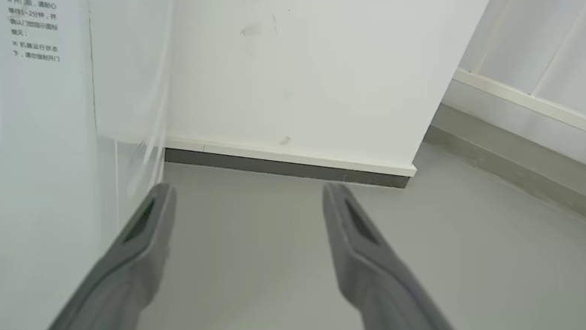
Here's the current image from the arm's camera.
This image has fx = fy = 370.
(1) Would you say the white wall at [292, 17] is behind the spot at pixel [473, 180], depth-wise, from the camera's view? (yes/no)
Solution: no
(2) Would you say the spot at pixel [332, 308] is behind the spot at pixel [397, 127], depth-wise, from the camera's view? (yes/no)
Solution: no
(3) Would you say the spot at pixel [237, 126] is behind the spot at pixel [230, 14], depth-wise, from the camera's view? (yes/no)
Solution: yes
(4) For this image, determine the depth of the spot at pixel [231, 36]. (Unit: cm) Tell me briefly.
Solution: Looks like 84.3 centimetres.
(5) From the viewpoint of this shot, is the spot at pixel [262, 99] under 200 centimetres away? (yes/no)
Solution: yes
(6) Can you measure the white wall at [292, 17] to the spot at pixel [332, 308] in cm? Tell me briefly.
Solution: That's roughly 61.6 centimetres.
